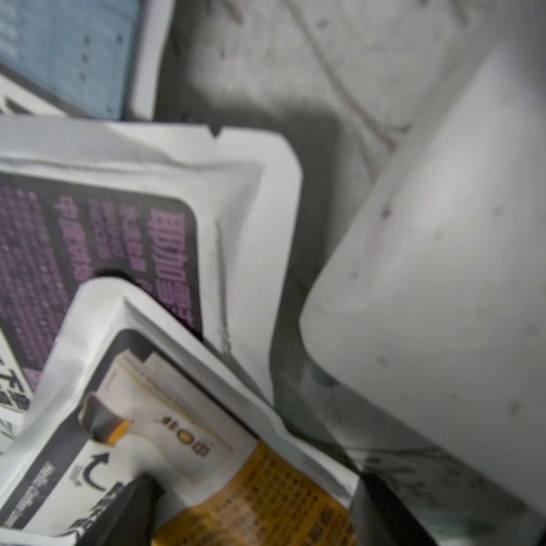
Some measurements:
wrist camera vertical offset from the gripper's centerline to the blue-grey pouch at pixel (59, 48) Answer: 9.7 cm up
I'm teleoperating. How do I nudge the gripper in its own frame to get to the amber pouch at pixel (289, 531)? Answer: 0.7 cm to the right; 0.2 cm down; 0.8 cm back
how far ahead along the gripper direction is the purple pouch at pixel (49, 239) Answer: approx. 0.9 cm
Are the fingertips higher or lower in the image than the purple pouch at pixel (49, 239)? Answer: lower
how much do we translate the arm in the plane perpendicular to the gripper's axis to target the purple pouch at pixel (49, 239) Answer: 4.6 cm to the left; 6.6 cm up
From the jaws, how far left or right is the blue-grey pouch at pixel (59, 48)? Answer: 3.3 cm to the left
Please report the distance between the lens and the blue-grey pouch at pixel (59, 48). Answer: approx. 5.6 cm
